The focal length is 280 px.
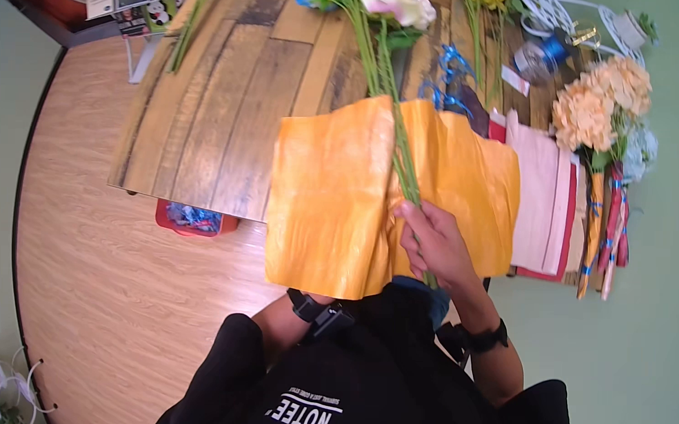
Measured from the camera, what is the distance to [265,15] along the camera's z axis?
0.427 m

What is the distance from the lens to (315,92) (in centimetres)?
42.4

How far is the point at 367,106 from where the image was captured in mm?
363

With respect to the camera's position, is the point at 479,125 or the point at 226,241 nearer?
the point at 479,125

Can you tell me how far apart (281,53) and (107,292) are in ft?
4.614

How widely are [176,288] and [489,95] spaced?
1.314 m

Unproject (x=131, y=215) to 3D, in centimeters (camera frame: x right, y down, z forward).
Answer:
(-96.9, 0.6, 104.9)

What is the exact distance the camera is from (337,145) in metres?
0.380

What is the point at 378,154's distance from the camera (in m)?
0.344

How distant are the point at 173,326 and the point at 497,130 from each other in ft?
4.569

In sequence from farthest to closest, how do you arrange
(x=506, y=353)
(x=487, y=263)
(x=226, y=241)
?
(x=226, y=241), (x=487, y=263), (x=506, y=353)

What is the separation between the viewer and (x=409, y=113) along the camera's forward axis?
0.366 m

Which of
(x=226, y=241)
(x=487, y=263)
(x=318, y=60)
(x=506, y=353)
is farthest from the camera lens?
(x=226, y=241)

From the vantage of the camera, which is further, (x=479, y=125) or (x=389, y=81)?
(x=479, y=125)

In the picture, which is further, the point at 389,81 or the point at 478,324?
the point at 389,81

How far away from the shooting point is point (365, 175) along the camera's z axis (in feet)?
1.143

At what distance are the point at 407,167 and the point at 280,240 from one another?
205mm

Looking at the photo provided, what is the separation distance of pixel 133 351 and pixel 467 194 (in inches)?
60.77

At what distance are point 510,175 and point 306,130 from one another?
1.089 feet

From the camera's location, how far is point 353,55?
43.5 centimetres

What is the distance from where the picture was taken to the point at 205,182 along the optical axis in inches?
15.69

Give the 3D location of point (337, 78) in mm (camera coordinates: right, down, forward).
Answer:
(-4, -223, 430)

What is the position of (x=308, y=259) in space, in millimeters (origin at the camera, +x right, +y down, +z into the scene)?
(-40, 61, 360)
